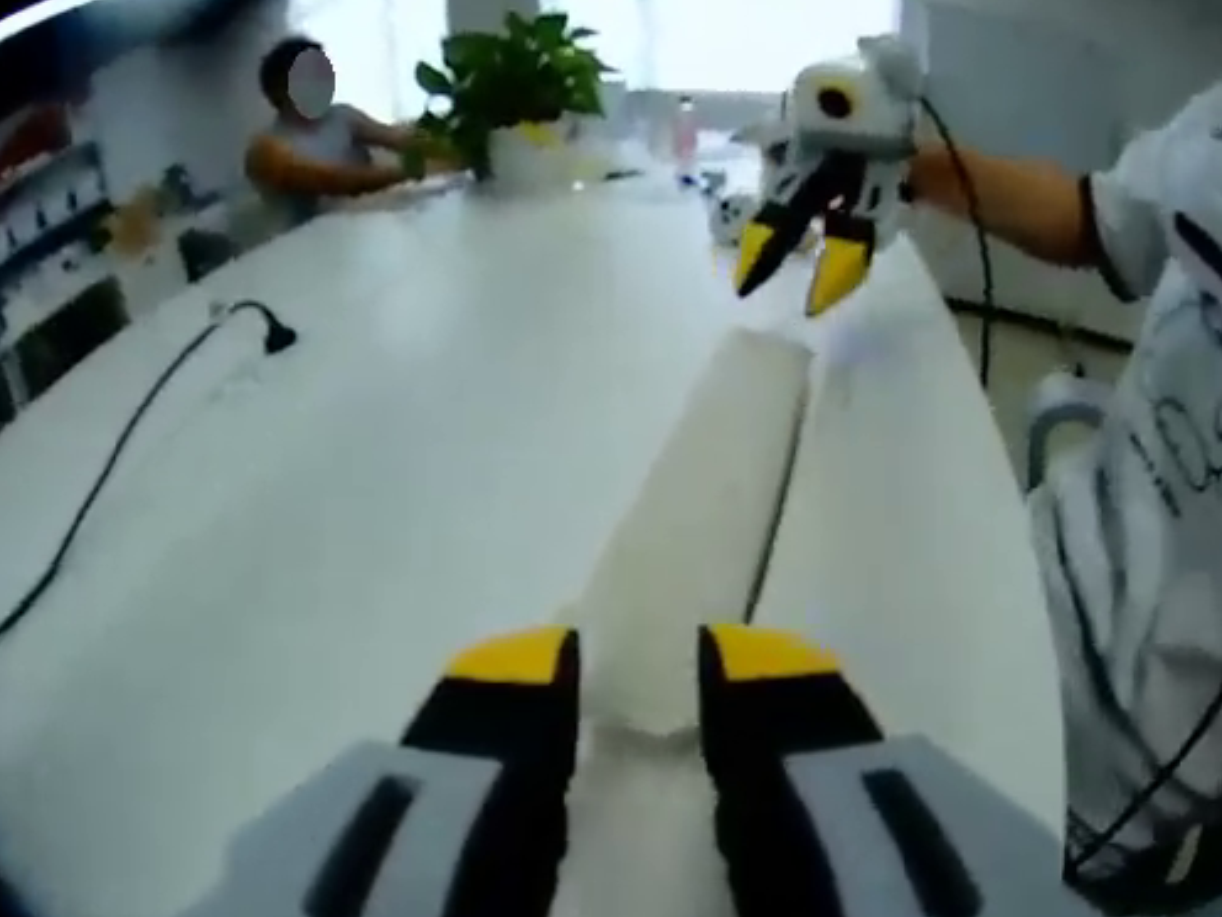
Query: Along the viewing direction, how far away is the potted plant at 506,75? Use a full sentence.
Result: Relative to the camera, the potted plant at 506,75 sits at a depth of 31.4 inches.
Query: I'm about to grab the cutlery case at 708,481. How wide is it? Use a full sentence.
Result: The breadth of the cutlery case at 708,481 is about 2.3 inches.
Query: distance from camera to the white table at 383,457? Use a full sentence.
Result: Judging by eye, the white table at 383,457 is 10.9 inches from the camera.
